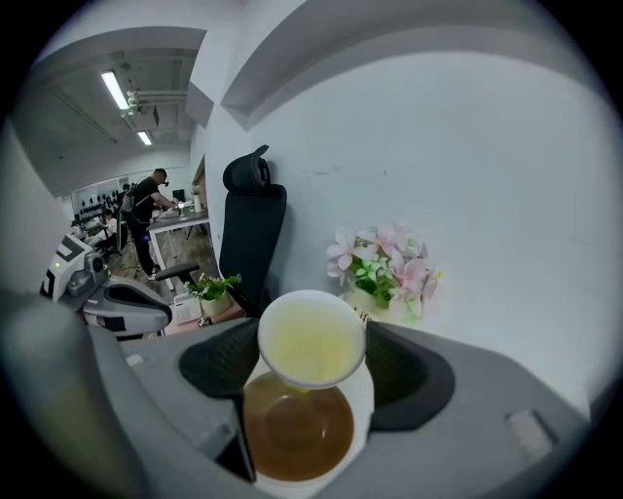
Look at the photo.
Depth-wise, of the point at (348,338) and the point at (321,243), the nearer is the point at (348,338).
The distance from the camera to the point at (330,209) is 15 inches.
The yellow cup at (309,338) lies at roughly 3 inches from the camera.
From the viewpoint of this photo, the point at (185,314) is 19 inches away.
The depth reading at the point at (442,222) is 8 inches.
